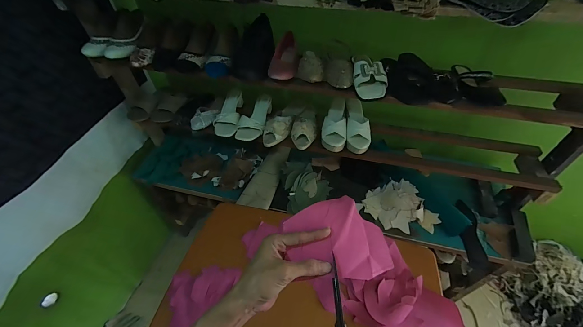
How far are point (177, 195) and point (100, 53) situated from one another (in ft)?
2.156

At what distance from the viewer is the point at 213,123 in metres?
0.961

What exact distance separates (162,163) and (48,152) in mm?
372

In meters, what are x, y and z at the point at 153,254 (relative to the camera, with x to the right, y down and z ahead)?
(-0.777, 0.511, 1.479)

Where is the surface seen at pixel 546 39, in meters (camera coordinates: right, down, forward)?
(0.766, -0.373, 0.789)

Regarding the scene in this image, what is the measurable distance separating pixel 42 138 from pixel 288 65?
30.71 inches

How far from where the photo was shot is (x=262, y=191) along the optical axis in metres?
1.004

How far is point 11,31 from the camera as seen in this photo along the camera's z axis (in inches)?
26.99

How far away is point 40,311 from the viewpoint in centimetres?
96.0

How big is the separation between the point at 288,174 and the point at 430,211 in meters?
0.543

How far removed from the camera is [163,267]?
60.27 inches

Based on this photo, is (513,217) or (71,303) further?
(71,303)

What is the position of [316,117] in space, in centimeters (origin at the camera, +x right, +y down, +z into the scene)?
(9.3, -17.6, 99.4)

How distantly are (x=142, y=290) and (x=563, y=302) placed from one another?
6.963ft

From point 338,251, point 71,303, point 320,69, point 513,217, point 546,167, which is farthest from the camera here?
point 71,303

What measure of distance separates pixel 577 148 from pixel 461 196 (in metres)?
0.376

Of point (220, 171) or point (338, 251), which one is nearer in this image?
point (338, 251)

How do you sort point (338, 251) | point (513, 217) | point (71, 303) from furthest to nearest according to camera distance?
point (71, 303), point (513, 217), point (338, 251)

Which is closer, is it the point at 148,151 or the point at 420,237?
the point at 420,237

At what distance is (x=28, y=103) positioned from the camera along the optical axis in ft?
2.480

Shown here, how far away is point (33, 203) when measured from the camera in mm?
830

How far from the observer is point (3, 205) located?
763mm

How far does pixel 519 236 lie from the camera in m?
0.911
